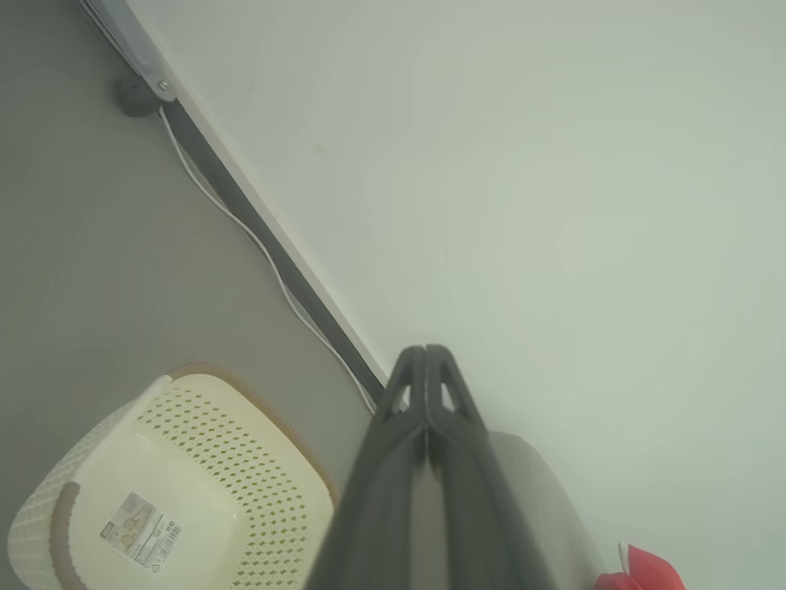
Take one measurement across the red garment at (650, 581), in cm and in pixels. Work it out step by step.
Real size ~ 12.6 cm
Edges: (596, 581), (681, 581)
Size in the image = 681 - 596 = 85 px
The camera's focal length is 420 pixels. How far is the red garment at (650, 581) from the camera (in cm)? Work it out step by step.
Depth = focal length * real size / size in the image = 420 * 12.6 / 85 = 62.3 cm
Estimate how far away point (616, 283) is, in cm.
76.0
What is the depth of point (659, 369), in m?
0.85
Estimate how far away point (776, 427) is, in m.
0.88
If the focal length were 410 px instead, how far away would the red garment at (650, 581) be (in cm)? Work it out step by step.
Depth = focal length * real size / size in the image = 410 * 12.6 / 85 = 60.8 cm
